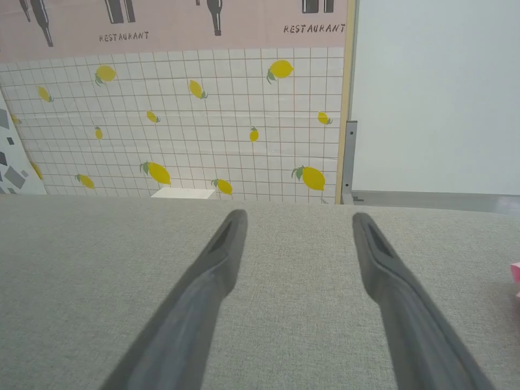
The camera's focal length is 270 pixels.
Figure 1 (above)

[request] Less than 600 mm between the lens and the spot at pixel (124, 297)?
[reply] Yes.
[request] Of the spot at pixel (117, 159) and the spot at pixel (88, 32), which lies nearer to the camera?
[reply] I'd say the spot at pixel (88, 32).
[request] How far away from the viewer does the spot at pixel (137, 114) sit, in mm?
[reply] That's 980 mm.
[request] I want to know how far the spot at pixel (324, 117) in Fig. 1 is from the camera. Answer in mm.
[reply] Roughly 832 mm.
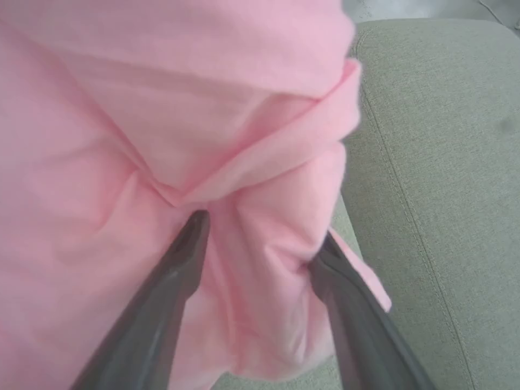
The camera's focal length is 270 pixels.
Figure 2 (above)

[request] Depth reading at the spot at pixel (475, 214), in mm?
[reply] About 323 mm.
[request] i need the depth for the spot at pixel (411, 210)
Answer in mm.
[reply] Its depth is about 321 mm.
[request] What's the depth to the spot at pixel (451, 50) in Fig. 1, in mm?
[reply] Around 797 mm.
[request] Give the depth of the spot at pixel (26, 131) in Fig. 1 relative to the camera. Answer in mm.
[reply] 1127 mm.
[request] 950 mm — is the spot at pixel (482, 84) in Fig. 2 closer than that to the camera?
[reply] Yes.
